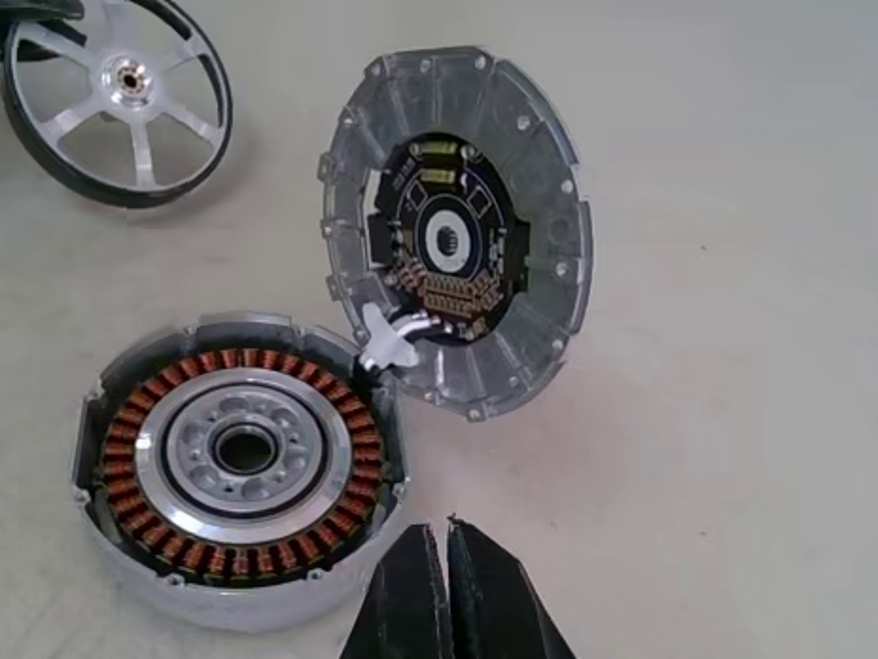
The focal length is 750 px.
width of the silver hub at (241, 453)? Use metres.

I'd estimate 0.057 metres.

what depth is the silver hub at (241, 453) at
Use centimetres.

I'd estimate 20.5 centimetres.

